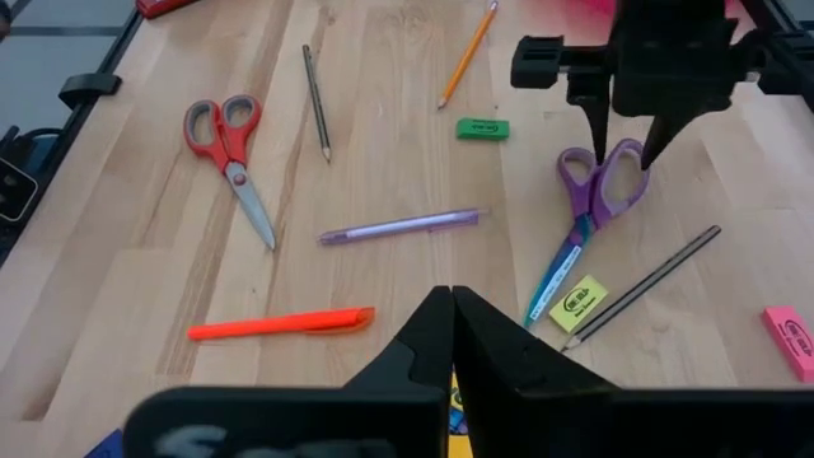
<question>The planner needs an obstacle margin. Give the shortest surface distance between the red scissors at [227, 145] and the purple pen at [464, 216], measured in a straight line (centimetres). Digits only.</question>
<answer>4</answer>
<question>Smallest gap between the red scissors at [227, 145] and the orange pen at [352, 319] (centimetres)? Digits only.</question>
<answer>6</answer>
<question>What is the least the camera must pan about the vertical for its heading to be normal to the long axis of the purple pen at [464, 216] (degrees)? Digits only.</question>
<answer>9</answer>
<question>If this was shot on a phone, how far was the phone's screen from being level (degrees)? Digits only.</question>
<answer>30</answer>
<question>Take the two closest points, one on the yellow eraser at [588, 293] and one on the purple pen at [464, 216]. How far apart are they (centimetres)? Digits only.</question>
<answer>9</answer>
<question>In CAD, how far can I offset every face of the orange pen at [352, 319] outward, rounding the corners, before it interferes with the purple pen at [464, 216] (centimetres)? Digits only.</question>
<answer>6</answer>
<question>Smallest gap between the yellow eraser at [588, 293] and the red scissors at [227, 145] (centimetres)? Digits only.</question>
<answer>22</answer>
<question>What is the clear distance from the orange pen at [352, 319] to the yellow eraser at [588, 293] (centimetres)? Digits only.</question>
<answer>13</answer>
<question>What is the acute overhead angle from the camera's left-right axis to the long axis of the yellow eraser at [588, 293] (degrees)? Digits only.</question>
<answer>39</answer>
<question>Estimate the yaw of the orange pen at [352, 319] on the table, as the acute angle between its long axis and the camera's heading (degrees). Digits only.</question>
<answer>89</answer>
